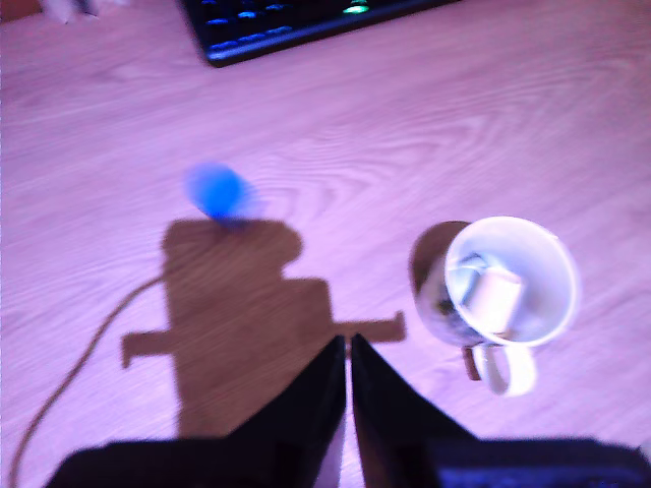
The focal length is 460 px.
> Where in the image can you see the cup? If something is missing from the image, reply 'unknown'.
(514, 296)
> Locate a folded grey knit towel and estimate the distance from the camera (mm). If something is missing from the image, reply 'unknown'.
unknown
